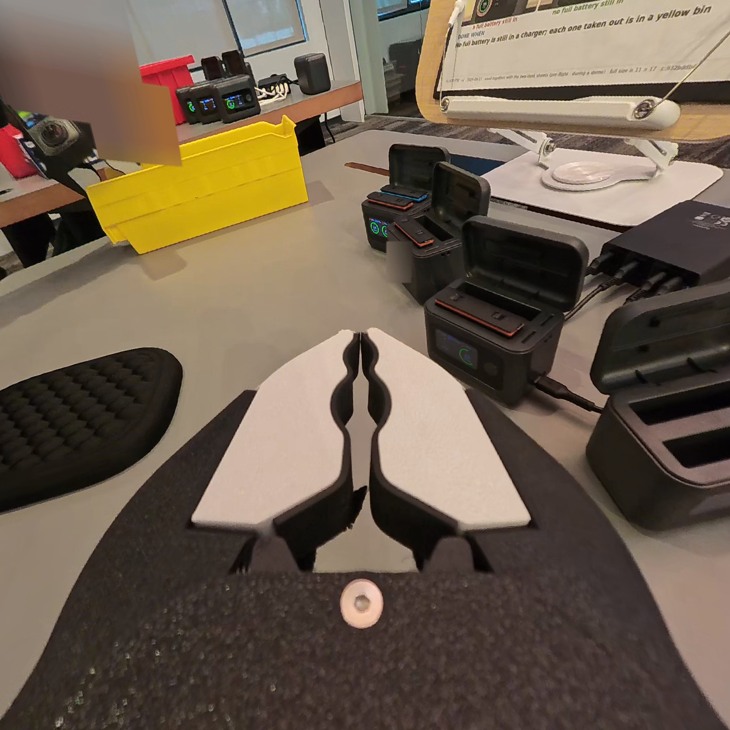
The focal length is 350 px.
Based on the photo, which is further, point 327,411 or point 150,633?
point 327,411

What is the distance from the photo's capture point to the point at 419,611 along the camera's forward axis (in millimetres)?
50

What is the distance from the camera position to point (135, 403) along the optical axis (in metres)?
0.26

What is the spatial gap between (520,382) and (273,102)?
2.687ft

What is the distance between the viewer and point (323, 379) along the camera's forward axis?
0.327 ft

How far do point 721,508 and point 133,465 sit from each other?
32.2 centimetres

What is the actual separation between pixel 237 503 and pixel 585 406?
0.20m

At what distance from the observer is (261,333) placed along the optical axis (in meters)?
0.33

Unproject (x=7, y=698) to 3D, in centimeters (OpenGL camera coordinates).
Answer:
(-16.5, -15.3, -16.4)

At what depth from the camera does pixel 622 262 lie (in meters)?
0.28

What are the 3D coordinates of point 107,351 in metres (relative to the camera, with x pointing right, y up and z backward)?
(-0.260, 0.014, -0.352)

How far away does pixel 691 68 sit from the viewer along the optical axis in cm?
23.3

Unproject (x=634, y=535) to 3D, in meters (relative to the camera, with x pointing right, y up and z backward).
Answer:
(0.123, -0.078, -0.164)

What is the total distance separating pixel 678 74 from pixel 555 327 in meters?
0.21

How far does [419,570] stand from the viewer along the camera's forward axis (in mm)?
160

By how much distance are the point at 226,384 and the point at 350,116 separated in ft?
15.19

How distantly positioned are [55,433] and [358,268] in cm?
29.1

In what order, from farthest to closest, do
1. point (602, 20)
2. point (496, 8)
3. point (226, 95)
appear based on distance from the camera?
point (226, 95) > point (496, 8) > point (602, 20)

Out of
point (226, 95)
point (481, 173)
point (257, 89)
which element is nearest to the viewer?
point (481, 173)

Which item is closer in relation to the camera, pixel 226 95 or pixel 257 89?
pixel 226 95

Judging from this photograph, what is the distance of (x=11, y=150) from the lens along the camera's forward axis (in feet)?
2.07

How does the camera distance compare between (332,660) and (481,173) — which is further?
(481,173)

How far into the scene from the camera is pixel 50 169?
415mm
